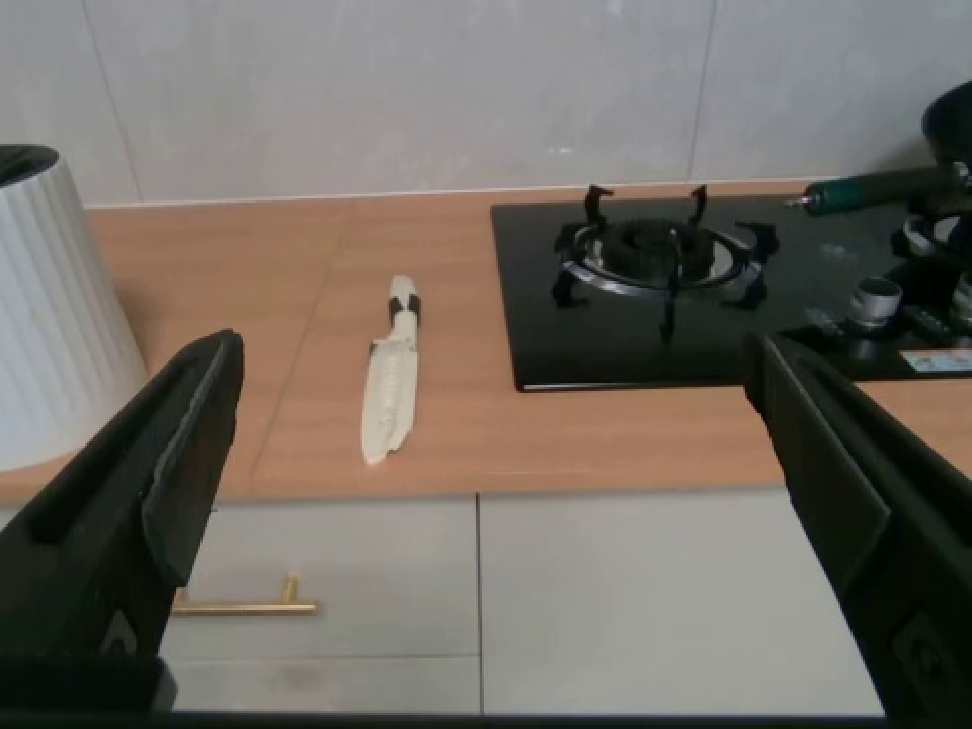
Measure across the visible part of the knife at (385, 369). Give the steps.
True size ≈ 3.9 cm
Endpoints: (367, 368), (418, 373)
Apparent size = √((418 − 367)² + (373 − 368)²) = 51 px
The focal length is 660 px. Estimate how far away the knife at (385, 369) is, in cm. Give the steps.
Distance from the camera = focal length × true size ÷ apparent size = 660 × 3.9 ÷ 51 = 50.5 cm
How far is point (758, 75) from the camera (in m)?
0.858
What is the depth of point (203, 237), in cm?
76.9
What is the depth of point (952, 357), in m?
0.542
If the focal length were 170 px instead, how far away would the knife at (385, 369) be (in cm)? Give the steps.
Distance from the camera = focal length × true size ÷ apparent size = 170 × 3.9 ÷ 51 = 13.0 cm
